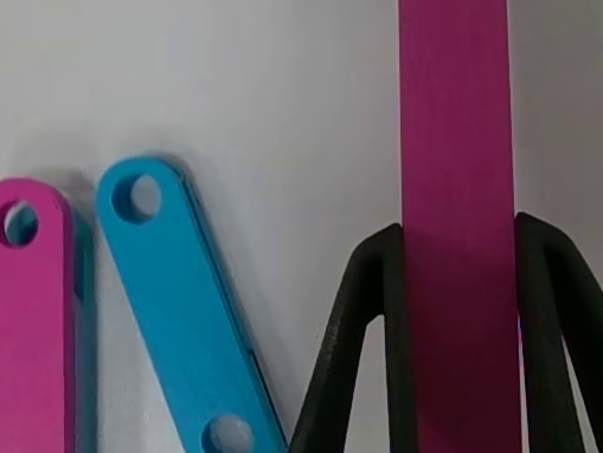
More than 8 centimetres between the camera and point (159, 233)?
yes
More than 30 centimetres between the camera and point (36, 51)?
no
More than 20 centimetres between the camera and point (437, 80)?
no
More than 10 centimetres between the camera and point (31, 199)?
yes
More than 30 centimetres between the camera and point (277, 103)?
no
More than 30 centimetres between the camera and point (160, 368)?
no
